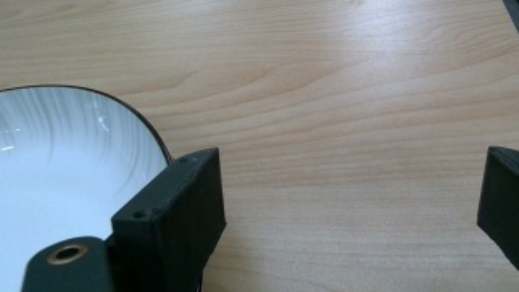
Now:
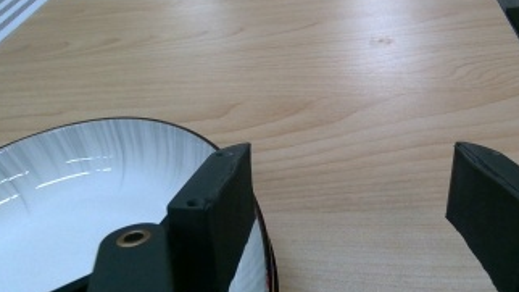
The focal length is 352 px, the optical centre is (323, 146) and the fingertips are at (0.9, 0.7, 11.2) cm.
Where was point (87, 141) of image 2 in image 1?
[9, 112]
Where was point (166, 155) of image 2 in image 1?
[96, 127]
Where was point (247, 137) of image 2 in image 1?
[200, 108]
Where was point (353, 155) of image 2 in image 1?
[312, 125]
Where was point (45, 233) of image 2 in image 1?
out of view
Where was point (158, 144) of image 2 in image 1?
[86, 114]
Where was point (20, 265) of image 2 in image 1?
out of view
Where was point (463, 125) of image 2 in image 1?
[434, 90]
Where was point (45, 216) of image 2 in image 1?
out of view
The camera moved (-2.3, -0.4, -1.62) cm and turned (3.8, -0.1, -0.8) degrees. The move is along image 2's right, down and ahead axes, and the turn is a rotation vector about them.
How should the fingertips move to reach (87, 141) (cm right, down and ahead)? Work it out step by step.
In image 1: (9, 112)
Lens distortion: small
Without the rotation = (9, 112) rotated by (-3.8, 0.1, 0.8) degrees = (12, 131)
Parallax in x = 12 − 87 = -75 px
Pixels from centre = 12 − 323 = -311 px
Depth = (focal length × move right − pixels from centre × move ahead) ÷ parallax = (352 × (-2.3) − (-311) × (-1.62)) ÷ (-75) = (-809.6 − 503.82) ÷ (-75) = -1313.42 ÷ (-75) = 17.5 cm
Right of the camera = (x − centre x) × depth ÷ focal length = (87 − 323) × 17.5 ÷ 352 = -11.7 cm
Down from the camera = (y − centre y) × depth ÷ focal length = (141 − 146) × 17.5 ÷ 352 = -0.2 cm
From the fingertips = (right, down, depth) − fingertips = (-11.7, -0.2, 17.5) − (0.9, 0.7, 11.2) = (-12.6, -0.9, 6.3) cm
Would the fingertips close on that exact spot? no
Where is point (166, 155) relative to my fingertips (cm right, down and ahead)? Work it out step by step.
In image 1: (96, 127)
Lens distortion: small
Without the rotation = (96, 127) rotated by (-3.8, 0.1, 0.8) degrees = (97, 147)
Parallax in x = 97 − 166 = -69 px
Pixels from centre = 97 − 323 = -226 px
Depth = (focal length × move right − pixels from centre × move ahead) ÷ parallax = (352 × (-2.3) − (-226) × (-1.62)) ÷ (-69) = (-809.6 − 366.12) ÷ (-69) = -1175.72 ÷ (-69) = 17.0 cm
Right of the camera = (x − centre x) × depth ÷ focal length = (166 − 323) × 17.0 ÷ 352 = -7.6 cm
Down from the camera = (y − centre y) × depth ÷ focal length = (155 − 146) × 17.0 ÷ 352 = 0.4 cm
From the fingertips = (right, down, depth) − fingertips = (-7.6, 0.4, 17.0) − (0.9, 0.7, 11.2) = (-8.5, -0.3, 5.8) cm
Would the fingertips close on that exact spot? no
